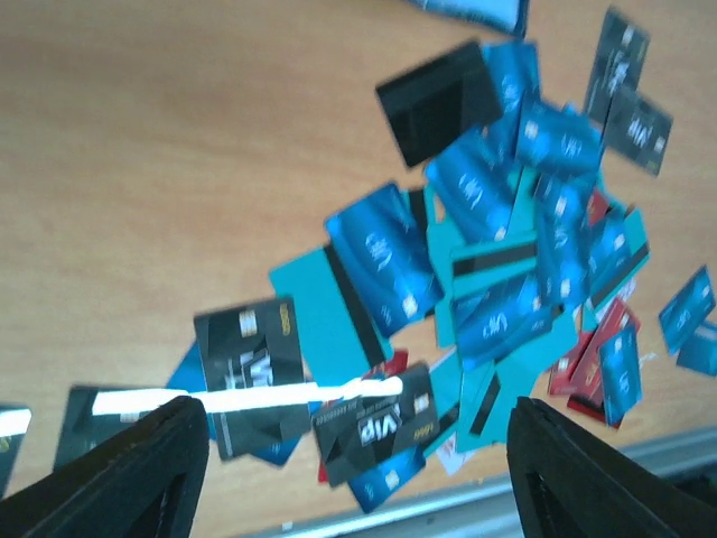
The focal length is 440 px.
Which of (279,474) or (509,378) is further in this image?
(509,378)

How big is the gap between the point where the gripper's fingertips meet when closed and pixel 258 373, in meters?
0.160

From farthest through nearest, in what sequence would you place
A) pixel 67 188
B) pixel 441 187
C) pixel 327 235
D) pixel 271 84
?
pixel 441 187
pixel 327 235
pixel 271 84
pixel 67 188

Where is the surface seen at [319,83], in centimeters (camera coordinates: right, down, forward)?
(-1.9, -9.9, 23.8)

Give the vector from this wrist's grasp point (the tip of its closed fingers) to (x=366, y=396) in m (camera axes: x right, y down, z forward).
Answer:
(0.007, 0.048, 0.180)

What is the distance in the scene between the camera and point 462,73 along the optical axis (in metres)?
0.276

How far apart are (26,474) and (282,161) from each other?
0.632ft

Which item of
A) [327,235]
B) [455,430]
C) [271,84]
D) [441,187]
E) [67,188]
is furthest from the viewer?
[455,430]

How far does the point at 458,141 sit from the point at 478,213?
0.049 m

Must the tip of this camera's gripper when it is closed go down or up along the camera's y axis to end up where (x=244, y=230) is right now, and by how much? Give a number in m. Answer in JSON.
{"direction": "up", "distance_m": 0.052}

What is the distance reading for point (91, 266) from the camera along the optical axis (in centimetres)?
20.2

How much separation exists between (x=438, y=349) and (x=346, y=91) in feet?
0.571

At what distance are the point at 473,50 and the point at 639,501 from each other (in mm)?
280

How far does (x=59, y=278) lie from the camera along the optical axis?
0.197m

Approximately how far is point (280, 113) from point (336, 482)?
0.727 feet

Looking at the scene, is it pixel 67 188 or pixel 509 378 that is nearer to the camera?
pixel 67 188

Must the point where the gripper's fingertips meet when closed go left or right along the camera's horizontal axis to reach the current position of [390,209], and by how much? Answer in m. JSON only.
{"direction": "right", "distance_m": 0.021}

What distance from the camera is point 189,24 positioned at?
0.679 ft

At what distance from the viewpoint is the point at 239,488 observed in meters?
0.247

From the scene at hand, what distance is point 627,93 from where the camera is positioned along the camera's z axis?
1.139 feet

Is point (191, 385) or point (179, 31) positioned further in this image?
point (191, 385)

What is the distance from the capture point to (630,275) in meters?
0.374

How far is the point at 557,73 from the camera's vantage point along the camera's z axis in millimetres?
313

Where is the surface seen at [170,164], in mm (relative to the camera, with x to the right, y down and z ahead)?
(-89, -49, 211)

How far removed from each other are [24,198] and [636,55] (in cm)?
42.4

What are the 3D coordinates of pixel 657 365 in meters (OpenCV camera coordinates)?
(0.292, 0.097, 0.419)

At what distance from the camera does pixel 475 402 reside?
31.7 cm
